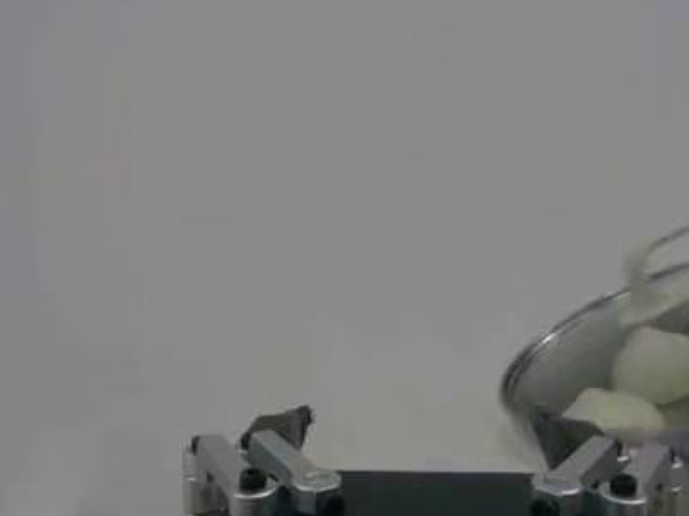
camera range to point <161, 222>	26 in
camera range to point <277, 277>	26 in
camera range to point <469, 364>	26 in
camera range to point <541, 76>	25 in
camera range to point <428, 46>	25 in
camera range to point <62, 513>	27 in
